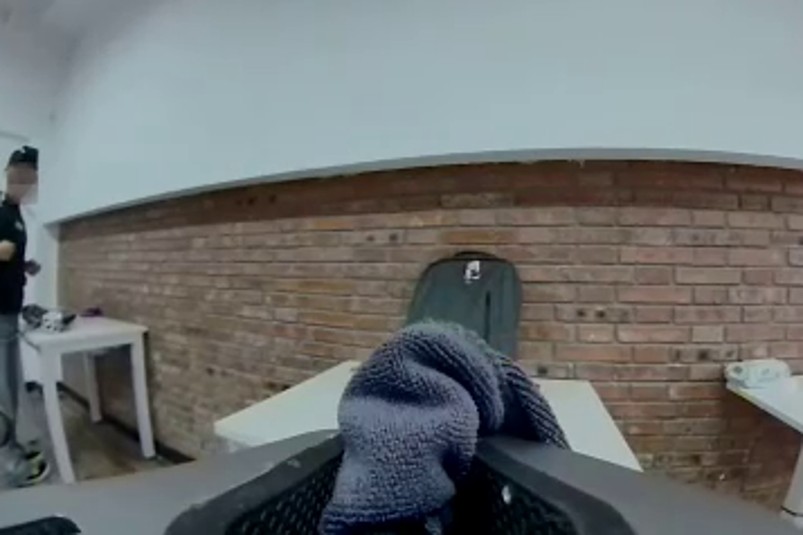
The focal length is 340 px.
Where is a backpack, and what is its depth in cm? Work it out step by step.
Position in the image: (466, 304)
Edges: (416, 279), (521, 312)
Span in pixels = sqrt((521 - 416)**2 + (312 - 279)**2) = 110 px
Physical span ~ 31.0 cm
Distance from the camera = focal length * physical span / span in pixels = 340 * 31.0 / 110 = 95.8 cm
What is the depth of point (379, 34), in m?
1.03
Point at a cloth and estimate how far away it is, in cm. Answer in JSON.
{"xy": [421, 484], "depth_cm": 7.9}
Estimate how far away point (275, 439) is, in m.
0.58
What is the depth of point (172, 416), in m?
1.53
